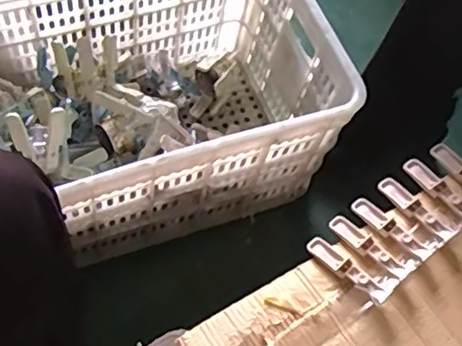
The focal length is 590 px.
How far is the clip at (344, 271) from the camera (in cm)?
65.3
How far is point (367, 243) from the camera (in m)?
0.650
